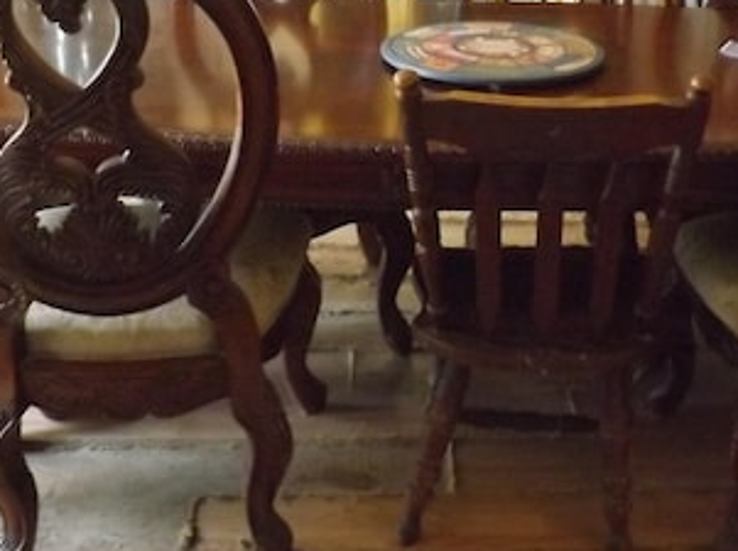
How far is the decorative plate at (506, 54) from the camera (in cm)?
188.2
